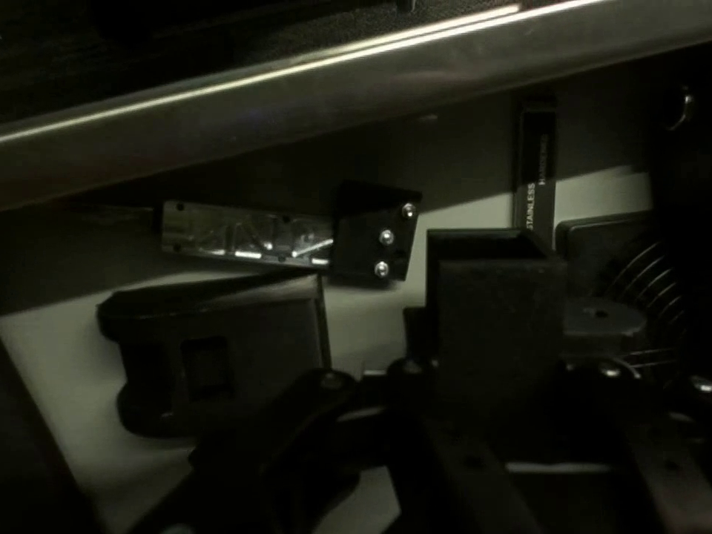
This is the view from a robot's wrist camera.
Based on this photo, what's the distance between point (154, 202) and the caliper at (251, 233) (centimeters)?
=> 3.9cm.
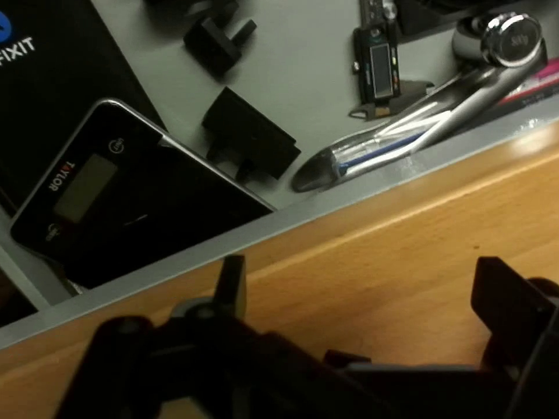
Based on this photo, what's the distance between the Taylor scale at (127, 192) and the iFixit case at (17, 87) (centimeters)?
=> 10.6cm.
